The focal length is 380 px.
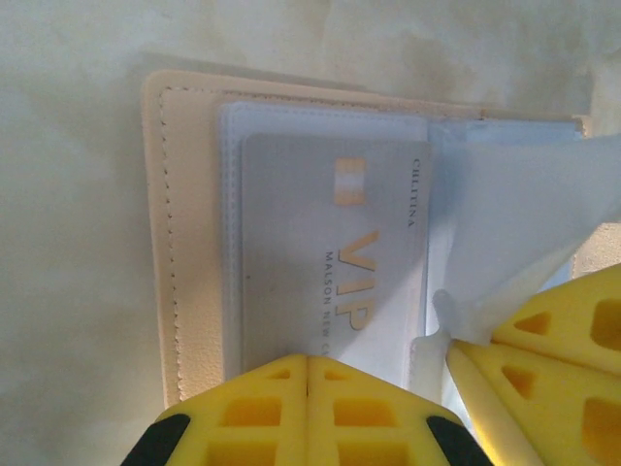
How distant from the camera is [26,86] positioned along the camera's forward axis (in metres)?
0.069

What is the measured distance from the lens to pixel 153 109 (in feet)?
0.261

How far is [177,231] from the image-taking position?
0.278ft

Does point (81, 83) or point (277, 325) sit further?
point (277, 325)

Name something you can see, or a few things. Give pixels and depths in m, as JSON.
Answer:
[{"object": "grey credit card", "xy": [320, 252], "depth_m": 0.097}, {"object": "card holder", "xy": [184, 243], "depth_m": 0.086}]

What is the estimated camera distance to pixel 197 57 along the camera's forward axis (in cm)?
8.3

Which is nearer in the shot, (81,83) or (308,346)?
(81,83)

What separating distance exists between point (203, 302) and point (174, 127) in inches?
1.57

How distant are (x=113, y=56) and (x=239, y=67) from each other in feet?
0.086

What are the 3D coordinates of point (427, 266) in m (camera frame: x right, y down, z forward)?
(0.038, 0.009, 0.117)

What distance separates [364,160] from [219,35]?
4.5cm

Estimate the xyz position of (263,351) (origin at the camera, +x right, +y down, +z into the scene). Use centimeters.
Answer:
(-1.0, 2.8, 9.3)

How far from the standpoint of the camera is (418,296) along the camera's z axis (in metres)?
0.117

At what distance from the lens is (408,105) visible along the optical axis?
0.111 m

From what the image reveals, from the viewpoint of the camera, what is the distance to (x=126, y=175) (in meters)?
0.079

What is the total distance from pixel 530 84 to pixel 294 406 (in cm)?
13.7

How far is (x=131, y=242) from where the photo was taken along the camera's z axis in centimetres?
8.1
